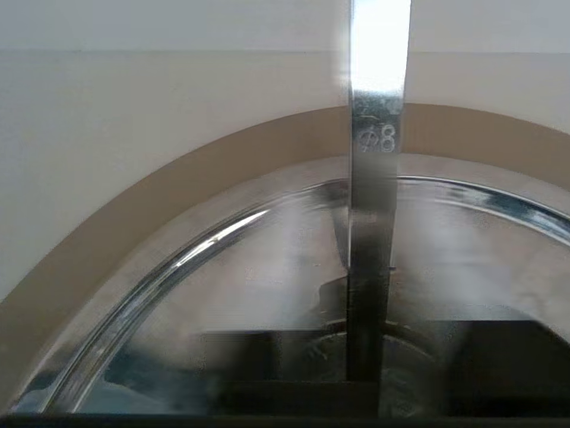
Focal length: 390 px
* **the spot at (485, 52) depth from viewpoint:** 19.3 cm
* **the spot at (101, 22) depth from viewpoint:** 20.6 cm
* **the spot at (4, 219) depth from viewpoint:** 16.2 cm
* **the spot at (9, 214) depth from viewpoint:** 16.3 cm
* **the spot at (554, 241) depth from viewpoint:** 10.5 cm
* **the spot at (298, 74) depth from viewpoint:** 19.5 cm
